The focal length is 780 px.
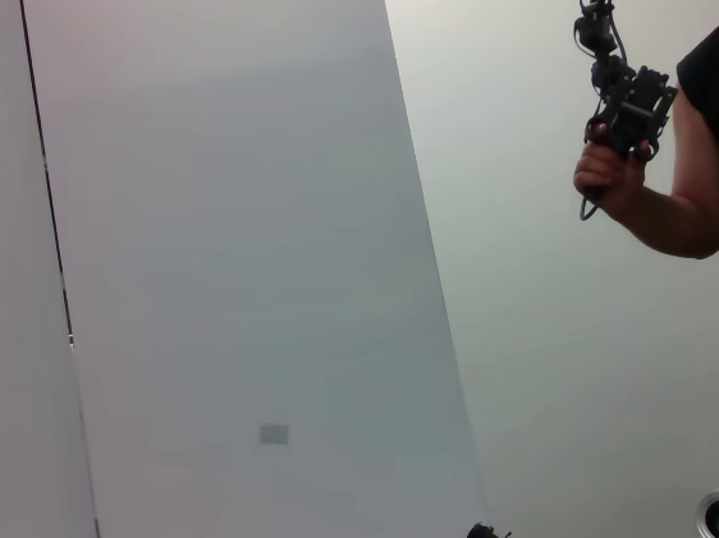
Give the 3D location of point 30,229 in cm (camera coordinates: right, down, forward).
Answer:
(-33.1, -4.0, 78.5)

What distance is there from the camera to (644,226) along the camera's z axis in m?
1.044

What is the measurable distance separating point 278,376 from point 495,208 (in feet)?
4.457

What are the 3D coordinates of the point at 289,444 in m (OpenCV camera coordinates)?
(-0.073, 0.185, 0.816)

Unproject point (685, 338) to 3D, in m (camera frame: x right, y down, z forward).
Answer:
(0.837, 0.179, 2.036)

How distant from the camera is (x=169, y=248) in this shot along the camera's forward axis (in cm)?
83.1

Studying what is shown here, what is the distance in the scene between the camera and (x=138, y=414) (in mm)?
813

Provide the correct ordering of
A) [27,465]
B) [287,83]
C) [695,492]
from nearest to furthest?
[27,465] < [287,83] < [695,492]

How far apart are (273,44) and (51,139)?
0.848 ft

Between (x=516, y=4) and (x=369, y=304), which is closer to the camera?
(x=369, y=304)

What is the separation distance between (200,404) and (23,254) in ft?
0.757

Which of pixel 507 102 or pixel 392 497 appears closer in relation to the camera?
pixel 392 497

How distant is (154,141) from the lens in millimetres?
841

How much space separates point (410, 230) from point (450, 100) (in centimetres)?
134.2

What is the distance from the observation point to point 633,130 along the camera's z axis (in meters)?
0.955

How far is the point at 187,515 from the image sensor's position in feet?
2.642

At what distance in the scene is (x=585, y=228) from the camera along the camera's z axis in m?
2.057

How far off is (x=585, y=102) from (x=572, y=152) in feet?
0.445

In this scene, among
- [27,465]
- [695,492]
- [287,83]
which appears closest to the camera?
[27,465]

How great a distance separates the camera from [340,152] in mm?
844

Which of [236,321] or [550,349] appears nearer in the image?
[236,321]

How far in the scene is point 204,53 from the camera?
849 millimetres

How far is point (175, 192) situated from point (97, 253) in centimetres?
10.5
